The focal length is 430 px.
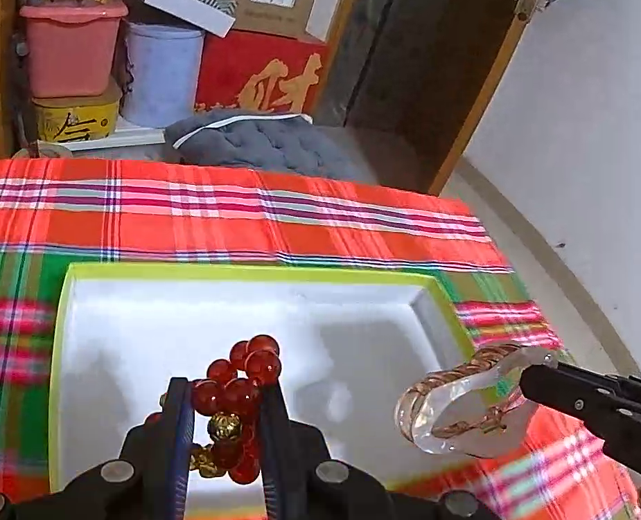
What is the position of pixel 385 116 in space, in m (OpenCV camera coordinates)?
(0.351, -0.717, 2.061)

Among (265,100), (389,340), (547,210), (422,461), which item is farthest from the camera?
(547,210)

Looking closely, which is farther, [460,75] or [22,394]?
[460,75]

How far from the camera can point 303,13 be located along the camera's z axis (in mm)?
1042

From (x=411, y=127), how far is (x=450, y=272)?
6.112 feet

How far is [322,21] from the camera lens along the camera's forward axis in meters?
1.222

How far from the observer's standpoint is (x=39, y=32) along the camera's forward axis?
0.597m

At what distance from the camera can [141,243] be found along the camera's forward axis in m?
0.301

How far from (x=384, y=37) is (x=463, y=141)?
790 mm

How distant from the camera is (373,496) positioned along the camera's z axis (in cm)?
6.8

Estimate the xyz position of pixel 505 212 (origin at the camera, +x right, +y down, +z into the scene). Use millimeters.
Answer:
(894, -228, 1896)

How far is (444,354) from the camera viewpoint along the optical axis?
0.326 m

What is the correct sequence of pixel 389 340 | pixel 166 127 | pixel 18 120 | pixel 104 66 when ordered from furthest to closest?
pixel 166 127 → pixel 104 66 → pixel 18 120 → pixel 389 340

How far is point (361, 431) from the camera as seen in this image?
25.4 cm

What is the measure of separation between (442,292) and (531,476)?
0.169 metres

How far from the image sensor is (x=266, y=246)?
34.9 cm

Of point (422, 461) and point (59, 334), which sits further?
point (422, 461)

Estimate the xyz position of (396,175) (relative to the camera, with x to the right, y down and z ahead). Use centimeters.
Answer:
(33.9, -36.2, 180.9)

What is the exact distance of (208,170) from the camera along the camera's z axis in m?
0.395

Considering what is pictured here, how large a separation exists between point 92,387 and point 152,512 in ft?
0.567

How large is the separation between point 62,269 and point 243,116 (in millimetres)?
790

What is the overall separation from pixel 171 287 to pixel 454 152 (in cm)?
118.4

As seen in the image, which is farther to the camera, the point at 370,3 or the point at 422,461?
the point at 370,3
